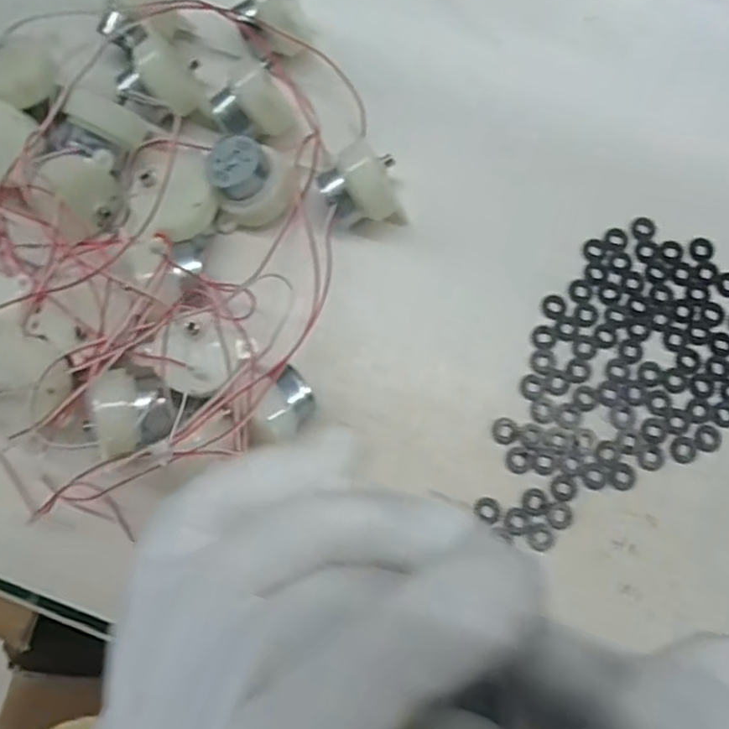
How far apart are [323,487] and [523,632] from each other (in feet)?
0.21

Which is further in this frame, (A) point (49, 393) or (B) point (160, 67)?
(B) point (160, 67)

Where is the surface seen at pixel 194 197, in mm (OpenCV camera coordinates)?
(-66, -65, 259)

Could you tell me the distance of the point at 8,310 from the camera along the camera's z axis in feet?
0.83

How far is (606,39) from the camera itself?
0.30 meters

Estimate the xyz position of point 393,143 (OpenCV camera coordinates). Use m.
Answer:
(0.013, -0.098, 0.292)

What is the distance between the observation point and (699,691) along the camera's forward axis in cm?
14.8

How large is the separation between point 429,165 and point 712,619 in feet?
0.70

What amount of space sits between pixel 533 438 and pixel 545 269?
0.07 meters

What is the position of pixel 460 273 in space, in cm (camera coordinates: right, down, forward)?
(4.1, -3.9, 28.3)

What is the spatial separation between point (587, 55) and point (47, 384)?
26.9 cm

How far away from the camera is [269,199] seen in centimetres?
27.6

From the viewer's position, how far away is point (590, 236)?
0.929 feet

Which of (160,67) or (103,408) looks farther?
(160,67)

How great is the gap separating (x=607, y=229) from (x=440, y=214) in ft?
0.24

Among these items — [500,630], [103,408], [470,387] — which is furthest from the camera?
[470,387]

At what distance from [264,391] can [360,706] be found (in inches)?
5.18

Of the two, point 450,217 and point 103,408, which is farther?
point 450,217

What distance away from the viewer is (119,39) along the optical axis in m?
0.28

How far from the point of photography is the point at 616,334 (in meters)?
0.27

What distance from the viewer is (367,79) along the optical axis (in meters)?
0.30

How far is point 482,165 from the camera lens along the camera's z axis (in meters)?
0.29

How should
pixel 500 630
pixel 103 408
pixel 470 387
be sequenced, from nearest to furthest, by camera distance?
pixel 500 630 → pixel 103 408 → pixel 470 387
